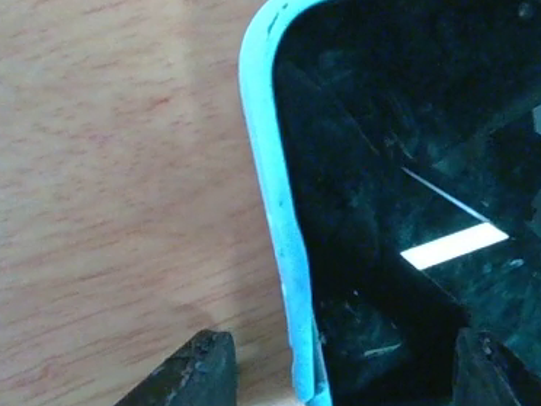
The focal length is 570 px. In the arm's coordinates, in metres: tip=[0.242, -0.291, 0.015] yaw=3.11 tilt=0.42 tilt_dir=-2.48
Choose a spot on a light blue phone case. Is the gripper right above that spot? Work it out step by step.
Light blue phone case: pixel (261, 130)
Spot straight below the gripper: (343, 363)
Gap right in the image ≈ -0.013 m
Gap up in the image ≈ 0.040 m
Image right, in the arm's axes = (cos(yaw), sin(yaw)) = (cos(3.11), sin(3.11)) = (-1.000, 0.032)
Image up, in the arm's axes = (-sin(yaw), cos(yaw)) = (-0.032, -1.000)
Move = gap right × image right + gap up × image up = -0.013 × (-1.000, 0.032) + 0.040 × (-0.032, -1.000) = (0.012, -0.040) m
New position = tip + move = (0.242, -0.291) + (0.012, -0.040) = (0.254, -0.331) m
Length of the move = √(0.012² + (-0.040)²) = 0.042 m
Lined up (within 0.02 m)? 0.042 ≥ 0.02, so no
